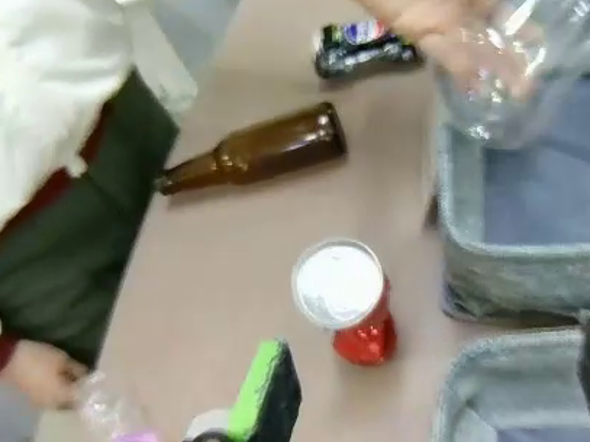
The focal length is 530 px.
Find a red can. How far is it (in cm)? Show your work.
Position in the image: (338, 276)
Edge pixels: (313, 321), (388, 284)
Size in pixels = √((388 - 313)² + (321 - 284)²) = 84 px
True size ≈ 4.7 cm
Depth = focal length × true size / size in pixels = 530 × 4.7 / 84 = 29.7 cm
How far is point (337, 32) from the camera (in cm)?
55.5
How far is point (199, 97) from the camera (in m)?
0.626
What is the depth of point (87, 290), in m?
0.574
